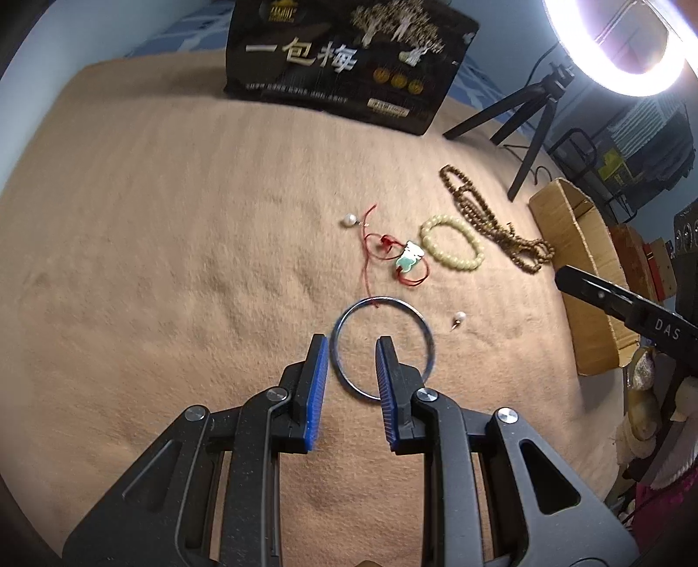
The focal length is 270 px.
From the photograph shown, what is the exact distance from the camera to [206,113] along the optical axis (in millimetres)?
199

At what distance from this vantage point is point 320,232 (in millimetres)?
187

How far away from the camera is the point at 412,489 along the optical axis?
0.437ft

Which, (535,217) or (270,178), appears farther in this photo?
(535,217)

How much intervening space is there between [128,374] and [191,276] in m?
0.075

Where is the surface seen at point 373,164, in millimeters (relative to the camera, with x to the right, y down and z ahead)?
(22, -103, 234)

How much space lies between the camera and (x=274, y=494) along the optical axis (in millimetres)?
45

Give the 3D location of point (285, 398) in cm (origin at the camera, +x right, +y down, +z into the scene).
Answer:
(-2.0, 3.8, 7.6)

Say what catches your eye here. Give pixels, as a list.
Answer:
- ring light (619, 57)
- thin silver bangle (380, 299)

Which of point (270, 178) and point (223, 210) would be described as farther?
point (270, 178)

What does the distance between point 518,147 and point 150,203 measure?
0.565 metres

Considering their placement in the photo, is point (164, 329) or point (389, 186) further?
point (389, 186)

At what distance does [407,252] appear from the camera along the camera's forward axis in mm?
200

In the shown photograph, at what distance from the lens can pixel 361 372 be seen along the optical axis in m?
0.158

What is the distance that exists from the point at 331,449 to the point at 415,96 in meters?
0.322

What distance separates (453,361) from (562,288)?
3.79 inches

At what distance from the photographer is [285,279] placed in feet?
0.544

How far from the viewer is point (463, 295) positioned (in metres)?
0.207
